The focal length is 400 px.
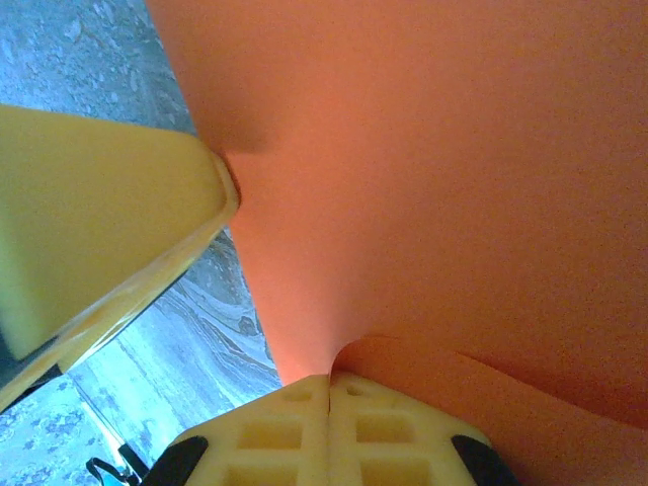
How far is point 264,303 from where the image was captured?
10.3 centimetres

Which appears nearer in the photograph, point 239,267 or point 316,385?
point 316,385

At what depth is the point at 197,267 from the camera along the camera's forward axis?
123mm

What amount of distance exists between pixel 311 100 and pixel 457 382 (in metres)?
0.053

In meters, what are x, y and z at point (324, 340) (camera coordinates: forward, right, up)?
(0.091, 0.000, -0.022)

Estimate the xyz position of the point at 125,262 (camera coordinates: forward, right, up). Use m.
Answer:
(0.059, -0.030, -0.003)

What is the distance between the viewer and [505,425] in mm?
61

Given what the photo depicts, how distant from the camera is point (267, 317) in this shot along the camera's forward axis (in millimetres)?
104

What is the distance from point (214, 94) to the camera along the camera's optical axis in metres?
0.083

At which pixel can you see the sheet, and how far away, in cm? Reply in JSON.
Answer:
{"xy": [435, 172], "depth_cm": 5.5}

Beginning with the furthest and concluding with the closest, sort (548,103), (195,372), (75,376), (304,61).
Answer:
1. (75,376)
2. (195,372)
3. (304,61)
4. (548,103)

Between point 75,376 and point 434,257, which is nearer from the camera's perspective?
point 434,257

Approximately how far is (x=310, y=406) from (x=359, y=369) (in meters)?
0.013

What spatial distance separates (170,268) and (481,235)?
0.059 meters

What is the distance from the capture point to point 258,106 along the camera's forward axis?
2.97 inches

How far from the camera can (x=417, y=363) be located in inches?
2.76

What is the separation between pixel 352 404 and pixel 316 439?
1.4cm

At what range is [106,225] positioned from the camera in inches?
2.28
